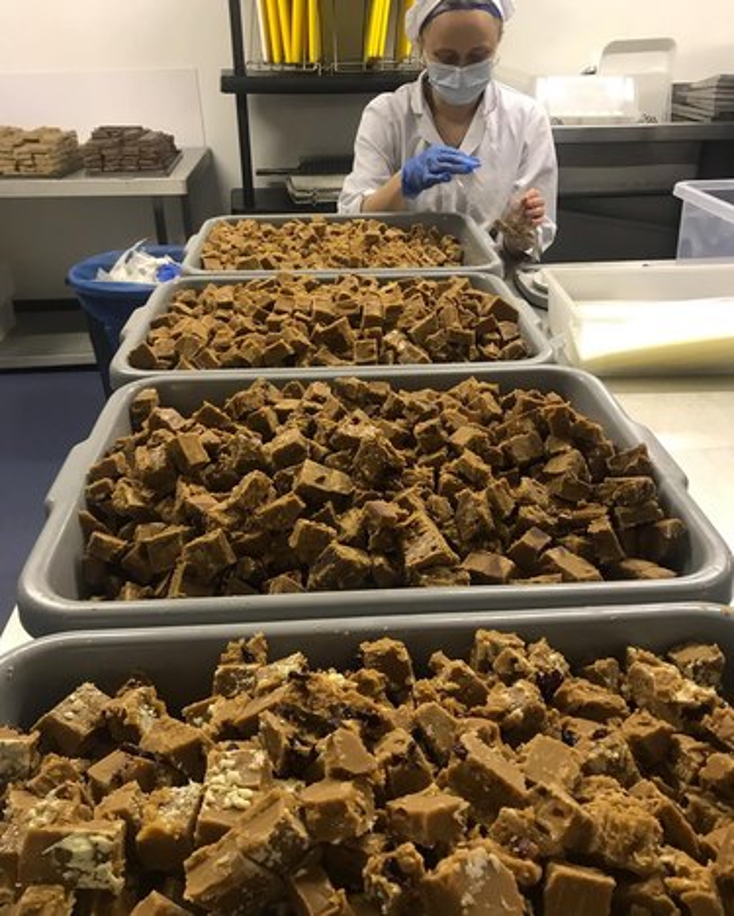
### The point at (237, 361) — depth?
1.68 meters

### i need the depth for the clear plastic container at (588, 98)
3.07 meters

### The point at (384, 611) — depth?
1.30 meters

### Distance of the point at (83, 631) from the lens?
1.28 meters

